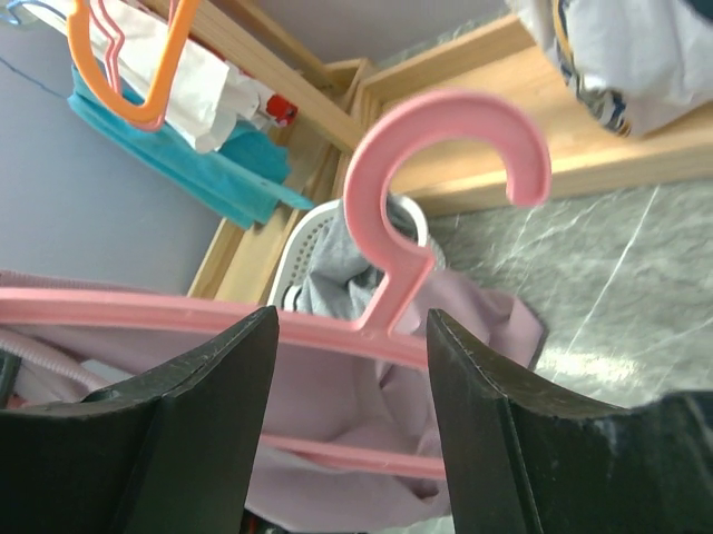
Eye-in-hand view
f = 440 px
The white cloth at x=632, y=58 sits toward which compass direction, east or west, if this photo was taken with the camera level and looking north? East.
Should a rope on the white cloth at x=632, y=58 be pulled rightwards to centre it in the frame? No.
